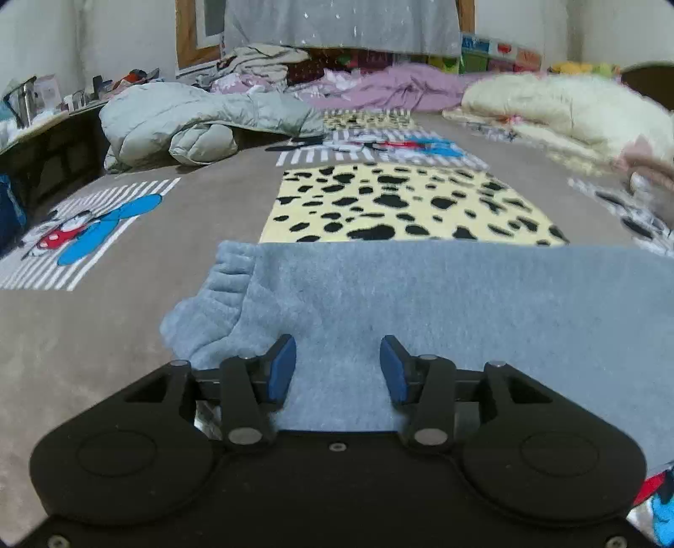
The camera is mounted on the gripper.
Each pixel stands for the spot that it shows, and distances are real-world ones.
Going straight from point (x=272, y=127) to point (x=105, y=84) covers 61 inches.
Point (x=372, y=139) lies at roughly 24 inches from the camera.
The z-distance from the camera to point (x=241, y=379) is 3 inches.
Point (x=275, y=158) appears at a camera distance of 20 inches.
In the comparison between point (x=272, y=127) and point (x=105, y=84), the closer to the camera is point (x=272, y=127).
The real-world distance between point (x=275, y=158) and point (x=241, y=379) is approximately 19 inches.
Point (x=505, y=71) sits 49 inches from the camera.
The estimated distance from point (x=331, y=64) to point (x=372, y=139) is 37 inches.
